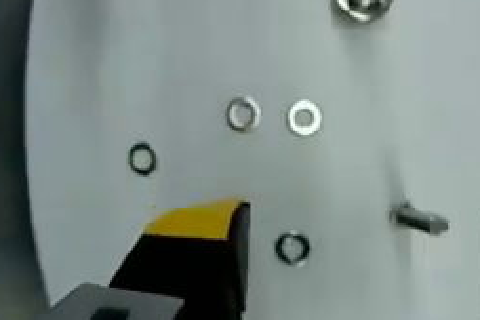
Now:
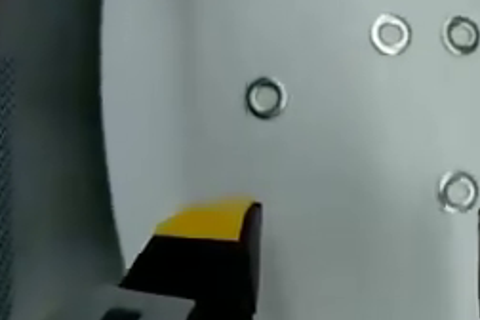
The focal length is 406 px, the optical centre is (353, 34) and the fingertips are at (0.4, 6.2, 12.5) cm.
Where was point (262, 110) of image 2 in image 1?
[142, 168]
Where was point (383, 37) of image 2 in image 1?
[237, 115]
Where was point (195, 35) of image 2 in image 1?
[96, 102]
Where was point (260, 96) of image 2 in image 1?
[140, 157]
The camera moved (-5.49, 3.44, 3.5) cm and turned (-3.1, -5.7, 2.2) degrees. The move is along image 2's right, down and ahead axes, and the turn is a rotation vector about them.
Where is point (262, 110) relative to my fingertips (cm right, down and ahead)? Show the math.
In image 1: (142, 168)
Lens distortion: too large to triangulate
Depth by eye: about 17.7 cm
Right of the camera: about -4.1 cm
Down from the camera: about 3.5 cm
From the fingertips = (right, down, depth) - fingertips = (-4.1, 3.5, 17.7) - (0.4, 6.2, 12.5) = (-4.5, -2.7, 5.2) cm
Between the fingers? no
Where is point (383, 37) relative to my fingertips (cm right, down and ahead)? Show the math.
In image 1: (237, 115)
Lens distortion: small
Without the rotation = (237, 115) rotated by (3.1, 5.7, -2.2) degrees = (283, 94)
Parallax in x = 283 - 383 = -100 px
Pixels from centre = 283 - 353 = -70 px
Depth = (focal length * move right - pixels from centre * move ahead) / parallax = (406 * (-5.49) - (-70) * 3.5) / (-100) = (-2228.94 - (-245)) / (-100) = -1983.94 / (-100) = 19.8 cm
Right of the camera = (x - centre x) * depth / focal length = (383 - 353) * 19.8 / 406 = 1.5 cm
Down from the camera = (y - centre y) * depth / focal length = (37 - 34) * 19.8 / 406 = 0.1 cm
From the fingertips = (right, down, depth) - fingertips = (1.5, 0.1, 19.8) - (0.4, 6.2, 12.5) = (1.1, -6.1, 7.3) cm
Between the fingers? no
